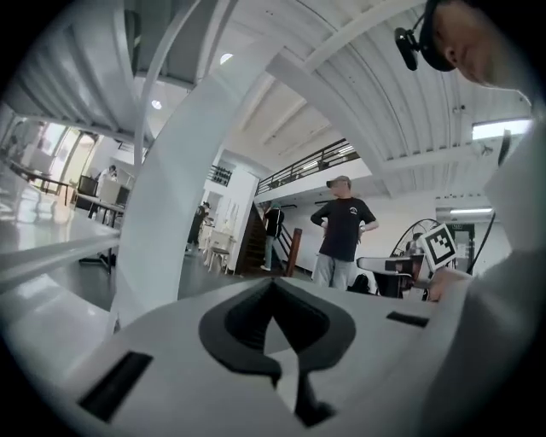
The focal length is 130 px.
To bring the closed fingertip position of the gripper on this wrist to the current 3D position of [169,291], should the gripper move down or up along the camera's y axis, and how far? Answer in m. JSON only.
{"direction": "down", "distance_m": 0.217}

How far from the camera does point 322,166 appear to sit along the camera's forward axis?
3823mm

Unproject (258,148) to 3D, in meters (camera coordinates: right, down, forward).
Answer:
(-0.771, -3.773, 6.742)

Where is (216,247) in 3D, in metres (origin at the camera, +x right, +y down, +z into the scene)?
(-1.252, 0.736, 2.710)

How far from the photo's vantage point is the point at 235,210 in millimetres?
3301

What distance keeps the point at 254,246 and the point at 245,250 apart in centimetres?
105.9

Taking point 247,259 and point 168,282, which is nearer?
point 168,282

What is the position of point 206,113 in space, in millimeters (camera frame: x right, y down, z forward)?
(-262, -409, 405)

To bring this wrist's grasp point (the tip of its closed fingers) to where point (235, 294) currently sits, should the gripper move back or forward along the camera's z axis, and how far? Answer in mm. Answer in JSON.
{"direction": "back", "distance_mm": 36}

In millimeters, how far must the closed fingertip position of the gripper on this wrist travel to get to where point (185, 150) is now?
501

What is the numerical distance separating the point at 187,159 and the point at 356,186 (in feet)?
11.74

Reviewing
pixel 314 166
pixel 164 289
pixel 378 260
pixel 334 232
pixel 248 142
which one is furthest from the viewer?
pixel 248 142

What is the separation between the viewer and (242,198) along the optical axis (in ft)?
10.26

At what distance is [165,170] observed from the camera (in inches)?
13.67

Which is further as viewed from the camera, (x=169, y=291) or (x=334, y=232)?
(x=334, y=232)

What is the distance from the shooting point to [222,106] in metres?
0.43

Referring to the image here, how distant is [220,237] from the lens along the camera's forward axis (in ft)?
9.12

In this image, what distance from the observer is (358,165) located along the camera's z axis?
7.715ft

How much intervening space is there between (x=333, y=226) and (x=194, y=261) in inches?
112.70

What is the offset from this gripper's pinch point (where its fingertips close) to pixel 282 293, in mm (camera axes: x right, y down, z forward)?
(0, 5, -24)

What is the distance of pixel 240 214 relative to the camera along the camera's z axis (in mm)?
2922

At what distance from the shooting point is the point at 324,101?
104.9 cm

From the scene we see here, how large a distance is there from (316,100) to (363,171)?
1.86 m

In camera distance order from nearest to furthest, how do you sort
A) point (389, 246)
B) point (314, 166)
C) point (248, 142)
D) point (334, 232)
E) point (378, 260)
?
point (378, 260)
point (334, 232)
point (389, 246)
point (314, 166)
point (248, 142)

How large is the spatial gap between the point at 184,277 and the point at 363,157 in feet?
10.96

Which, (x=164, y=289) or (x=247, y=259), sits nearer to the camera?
(x=164, y=289)

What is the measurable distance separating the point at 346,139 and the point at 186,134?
1.87 m
